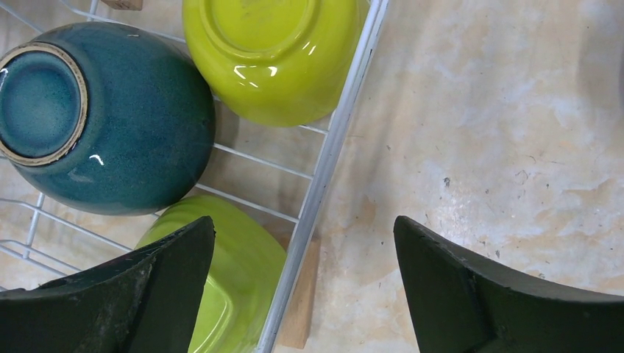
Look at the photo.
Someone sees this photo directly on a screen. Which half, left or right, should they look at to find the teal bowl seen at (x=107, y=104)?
Left.

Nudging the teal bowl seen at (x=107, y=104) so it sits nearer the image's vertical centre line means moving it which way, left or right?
Right.

